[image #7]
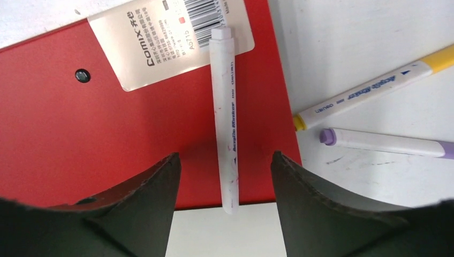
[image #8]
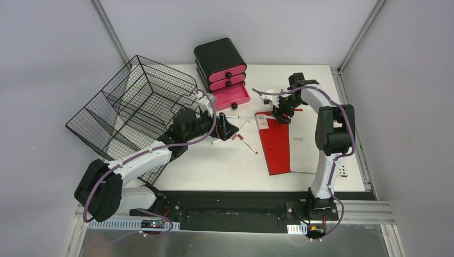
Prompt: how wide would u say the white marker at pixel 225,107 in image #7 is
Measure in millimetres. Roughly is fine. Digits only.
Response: 13

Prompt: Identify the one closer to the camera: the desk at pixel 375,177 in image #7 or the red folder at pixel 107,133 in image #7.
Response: red folder

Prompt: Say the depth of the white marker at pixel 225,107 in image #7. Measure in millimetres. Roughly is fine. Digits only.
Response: 136

